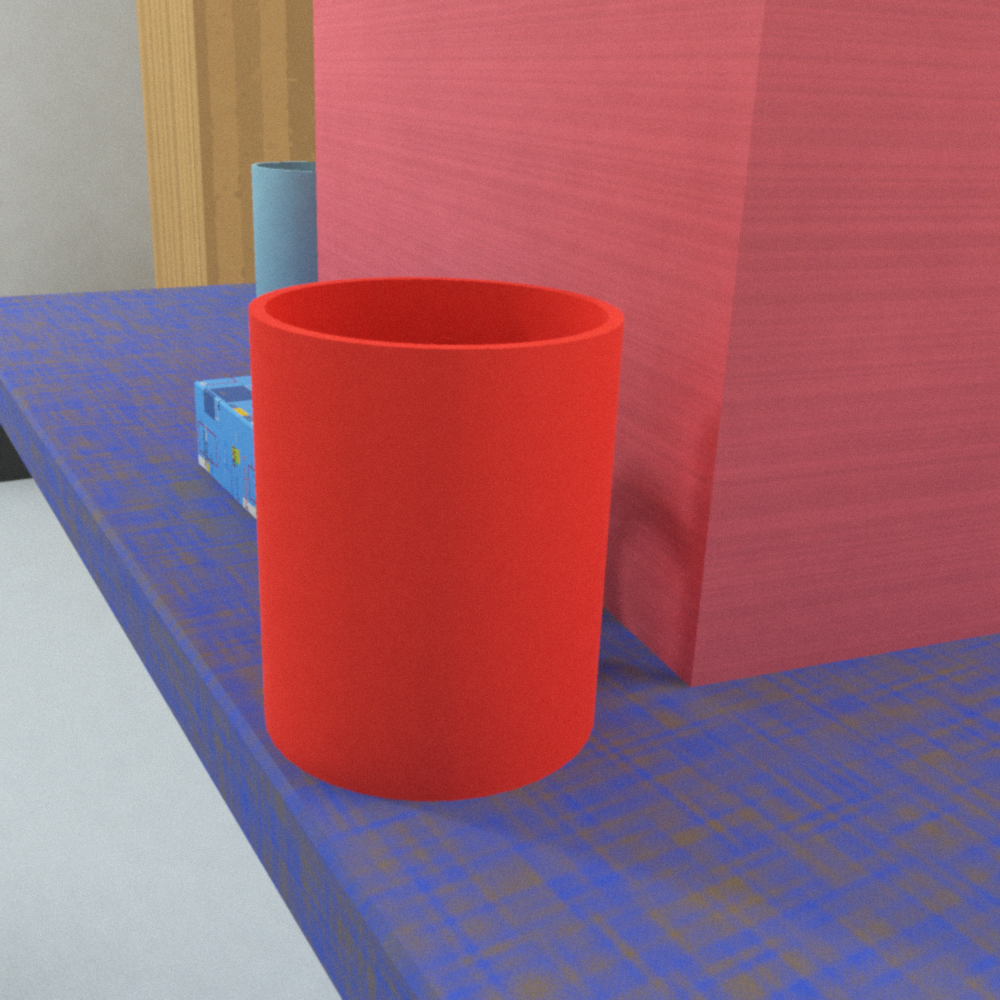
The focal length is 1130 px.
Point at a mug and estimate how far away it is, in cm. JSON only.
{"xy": [432, 527], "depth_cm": 20.0}
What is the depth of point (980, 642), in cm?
29.3
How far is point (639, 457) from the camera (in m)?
0.278
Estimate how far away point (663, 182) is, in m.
0.255
